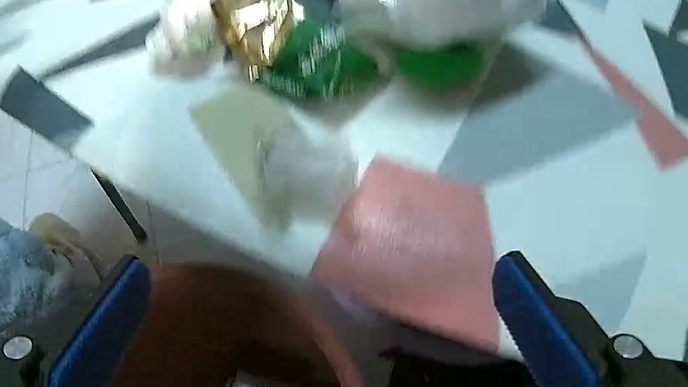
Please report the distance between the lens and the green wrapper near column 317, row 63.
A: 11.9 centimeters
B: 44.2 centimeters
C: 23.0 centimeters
C
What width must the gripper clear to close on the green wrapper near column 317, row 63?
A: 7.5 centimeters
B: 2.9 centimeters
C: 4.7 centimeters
C
